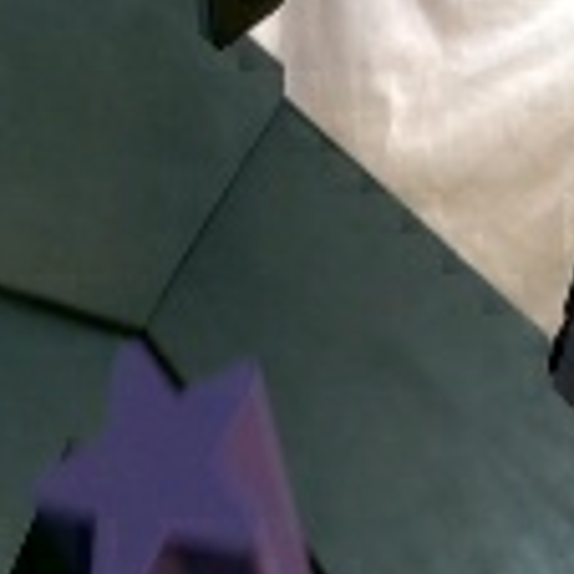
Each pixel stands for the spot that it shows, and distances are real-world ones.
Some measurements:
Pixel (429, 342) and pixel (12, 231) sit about 25.3 centimeters from each other.
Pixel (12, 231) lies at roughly 45.6 centimeters from the camera.
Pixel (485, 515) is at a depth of 42.9 centimeters.
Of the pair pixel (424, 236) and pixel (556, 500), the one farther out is pixel (424, 236).
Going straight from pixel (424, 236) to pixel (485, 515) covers 18.2 centimeters.
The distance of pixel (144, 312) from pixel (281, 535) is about 36.8 centimeters.
